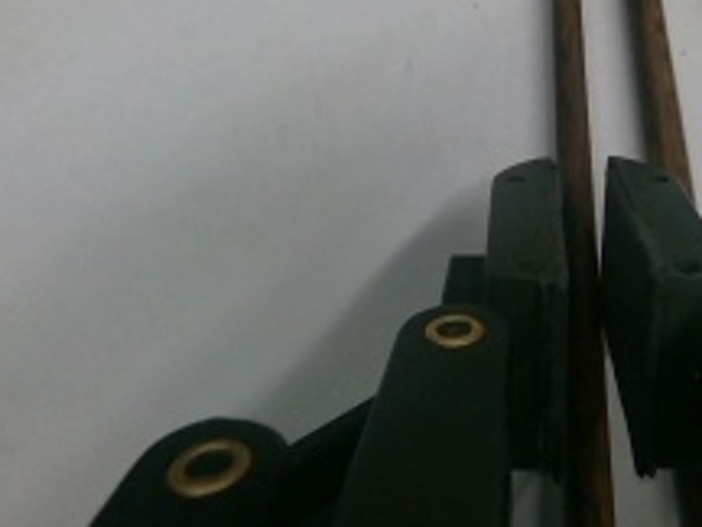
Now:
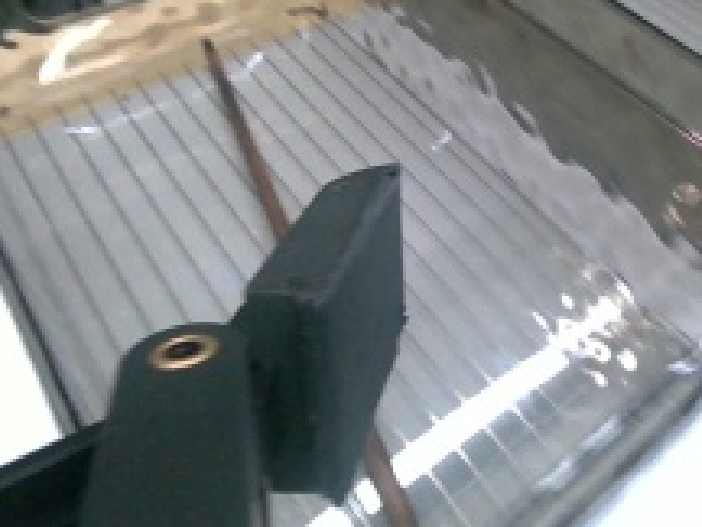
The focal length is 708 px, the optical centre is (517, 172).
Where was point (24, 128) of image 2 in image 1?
out of view
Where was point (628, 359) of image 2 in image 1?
out of view
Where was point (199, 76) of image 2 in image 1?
out of view
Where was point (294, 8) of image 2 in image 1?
out of view
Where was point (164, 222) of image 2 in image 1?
out of view
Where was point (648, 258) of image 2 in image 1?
out of view
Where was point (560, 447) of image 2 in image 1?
out of view
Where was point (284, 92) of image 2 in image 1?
out of view
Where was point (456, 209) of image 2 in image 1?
out of view
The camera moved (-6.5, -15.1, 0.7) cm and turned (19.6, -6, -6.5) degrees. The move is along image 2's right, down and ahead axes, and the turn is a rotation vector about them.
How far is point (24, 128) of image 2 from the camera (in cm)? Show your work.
In image 1: out of view, so can't triangulate
Depth ≈ 27.0 cm
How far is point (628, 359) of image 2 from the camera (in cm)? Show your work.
In image 1: out of view, so can't triangulate
Depth ≈ 22.7 cm
